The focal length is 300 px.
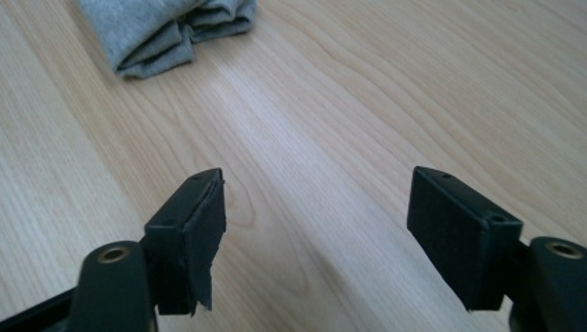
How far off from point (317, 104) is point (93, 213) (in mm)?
123

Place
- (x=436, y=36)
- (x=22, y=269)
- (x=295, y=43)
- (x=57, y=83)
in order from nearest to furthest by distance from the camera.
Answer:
1. (x=22, y=269)
2. (x=57, y=83)
3. (x=295, y=43)
4. (x=436, y=36)

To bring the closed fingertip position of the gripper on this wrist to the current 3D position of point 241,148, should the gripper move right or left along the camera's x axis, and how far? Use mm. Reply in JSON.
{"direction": "left", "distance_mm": 35}

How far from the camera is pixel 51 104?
5.82 inches

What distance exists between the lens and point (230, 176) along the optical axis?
0.144 metres

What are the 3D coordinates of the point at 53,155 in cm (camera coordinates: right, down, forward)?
(-10.9, -0.5, 13.5)

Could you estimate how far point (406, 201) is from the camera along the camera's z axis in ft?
0.502

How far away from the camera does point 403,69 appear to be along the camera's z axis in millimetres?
203

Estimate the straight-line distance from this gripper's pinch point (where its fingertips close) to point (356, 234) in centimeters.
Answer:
4.3

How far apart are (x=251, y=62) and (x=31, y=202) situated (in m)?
0.128

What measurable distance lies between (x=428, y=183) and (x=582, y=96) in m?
0.226

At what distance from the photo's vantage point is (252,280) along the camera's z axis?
0.123m

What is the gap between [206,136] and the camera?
6.01 inches

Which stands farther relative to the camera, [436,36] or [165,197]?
[436,36]

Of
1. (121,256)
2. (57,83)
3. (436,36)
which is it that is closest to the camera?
(121,256)

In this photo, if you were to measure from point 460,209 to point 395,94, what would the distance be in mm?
132

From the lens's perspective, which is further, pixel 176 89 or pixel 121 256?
pixel 176 89

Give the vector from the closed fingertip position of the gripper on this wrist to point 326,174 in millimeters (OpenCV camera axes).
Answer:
(8, -2, 41)

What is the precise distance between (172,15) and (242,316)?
0.478 ft

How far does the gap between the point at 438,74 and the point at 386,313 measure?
0.528ft

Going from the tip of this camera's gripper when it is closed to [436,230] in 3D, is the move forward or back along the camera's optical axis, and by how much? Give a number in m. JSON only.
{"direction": "back", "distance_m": 0.030}

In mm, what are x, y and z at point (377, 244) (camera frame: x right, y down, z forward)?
(39, 36, 139)

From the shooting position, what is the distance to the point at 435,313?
0.420 ft

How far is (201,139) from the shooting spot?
0.497 ft

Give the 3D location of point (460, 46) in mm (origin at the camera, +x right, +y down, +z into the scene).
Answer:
(127, -91, 227)

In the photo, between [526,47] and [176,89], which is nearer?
[176,89]

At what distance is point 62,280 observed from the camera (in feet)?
0.370
